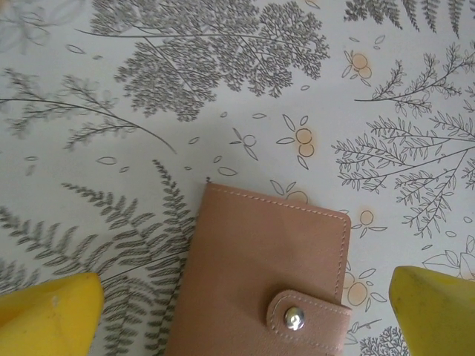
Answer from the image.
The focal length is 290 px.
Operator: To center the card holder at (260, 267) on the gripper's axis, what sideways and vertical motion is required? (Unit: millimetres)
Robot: It's 7 mm right and 22 mm down in the gripper's frame.
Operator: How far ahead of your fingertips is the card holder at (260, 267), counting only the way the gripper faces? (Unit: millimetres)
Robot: The card holder at (260, 267): 31 mm.
